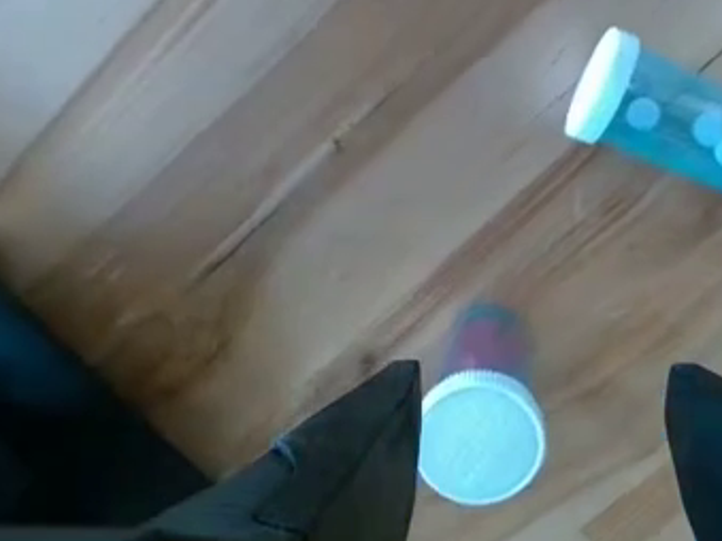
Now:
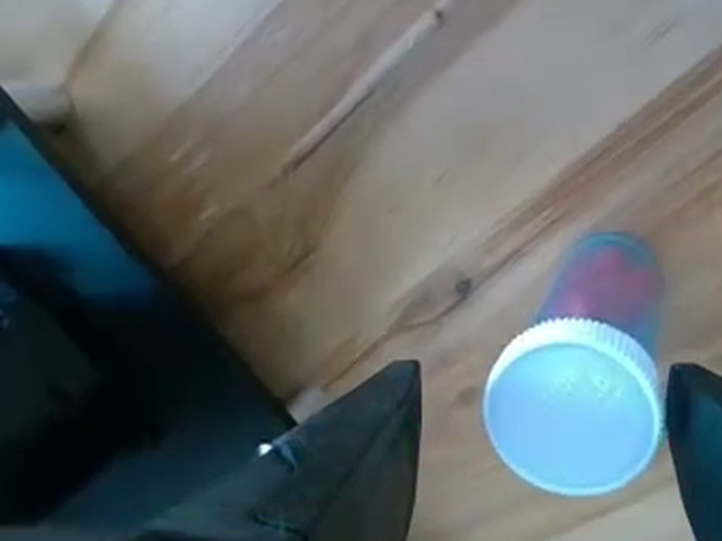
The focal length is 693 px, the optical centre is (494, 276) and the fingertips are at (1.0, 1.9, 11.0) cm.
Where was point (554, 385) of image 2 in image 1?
[464, 422]
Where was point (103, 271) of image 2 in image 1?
[34, 375]
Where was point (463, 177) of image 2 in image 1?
[362, 271]
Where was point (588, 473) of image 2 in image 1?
[490, 491]
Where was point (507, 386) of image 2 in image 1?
[429, 425]
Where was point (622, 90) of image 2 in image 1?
[485, 196]
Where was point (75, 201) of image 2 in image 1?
[7, 313]
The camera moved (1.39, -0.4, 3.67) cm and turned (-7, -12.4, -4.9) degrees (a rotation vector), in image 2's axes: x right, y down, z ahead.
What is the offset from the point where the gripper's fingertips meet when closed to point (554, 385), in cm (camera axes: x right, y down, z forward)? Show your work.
In image 1: (464, 422)
Lens distortion: small
Corrected for the turn = (464, 422) rotated by (7, 12.4, 4.9) degrees = (606, 340)
Shift in x = 606 − 554 = 52 px
Pixels from centre = 606 − 494 = 112 px
Depth = (focal length × move right − pixels from centre × move ahead) ÷ shift = (693 × 1.39 − 112 × 3.67) ÷ 52 = (963.27 − 411.04) ÷ 52 = 552.23 ÷ 52 = 10.6 cm
Right of the camera = (x − centre x) × depth ÷ focal length = (554 − 494) × 10.6 ÷ 693 = 0.9 cm
Down from the camera = (y − centre y) × depth ÷ focal length = (385 − 276) × 10.6 ÷ 693 = 1.7 cm
Offset = (right, down, depth) − fingertips = (0.9, 1.7, 10.6) − (1.0, 1.9, 11.0) = (-0.1, -0.2, -0.4) cm
Between the fingers? yes
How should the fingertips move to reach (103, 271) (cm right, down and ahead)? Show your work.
In image 1: (34, 375)
Lens distortion: small
Corrected for the turn = (34, 375) rotated by (7, 12.4, 4.9) degrees = (225, 254)
Shift in x = 225 − 103 = 122 px
Pixels from centre = 225 − 494 = -269 px
Depth = (focal length × move right − pixels from centre × move ahead) ÷ shift = (693 × 1.39 − (-269) × 3.67) ÷ 122 = (963.27 − (-987.23)) ÷ 122 = 1950.5 ÷ 122 = 16.0 cm
Right of the camera = (x − centre x) × depth ÷ focal length = (103 − 494) × 16.0 ÷ 693 = -9.0 cm
Down from the camera = (y − centre y) × depth ÷ focal length = (271 − 276) × 16.0 ÷ 693 = -0.1 cm
Offset = (right, down, depth) − fingertips = (-9.0, -0.1, 16.0) − (1.0, 1.9, 11.0) = (-10.0, -2.0, 5.0) cm
Between the fingers? no
